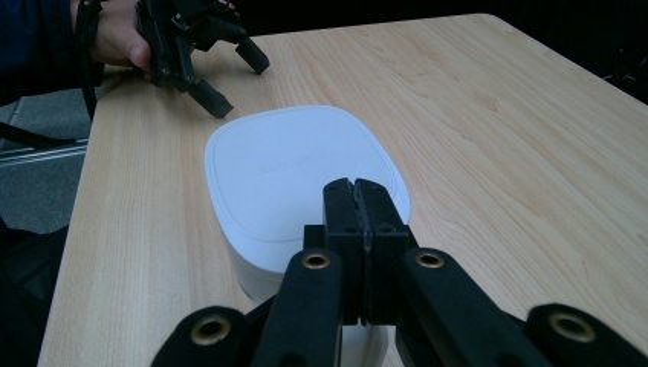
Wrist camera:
Query: Please identify which of the spot at <239, 87> and the spot at <327, 214> is nearest the camera. Reply in plain English.
Result: It's the spot at <327, 214>.
Query: The spot at <130, 343> — depth (millimeters)? Reply in plain English.
Result: Close to 197 mm.
Query: What distance separates the spot at <410, 126> from the camera (millimeters)? Reply in plain English.
Result: About 349 mm from the camera.
Query: Estimate the distance between the camera and the spot at <405, 116>. In millimeters, please. Reply in plain English.
Result: About 360 mm.
